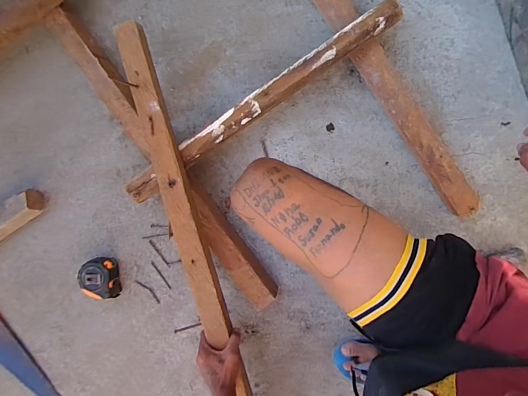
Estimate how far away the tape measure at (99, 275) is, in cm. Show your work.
Endpoints: (77, 278), (120, 278)
True size ≈ 9.8 cm
Size in the image = 120 − 77 = 43 px
Focal length ≈ 300 px
Distance from the camera = focal length × true size / size in the image = 300 × 9.8 / 43 = 68.4 cm
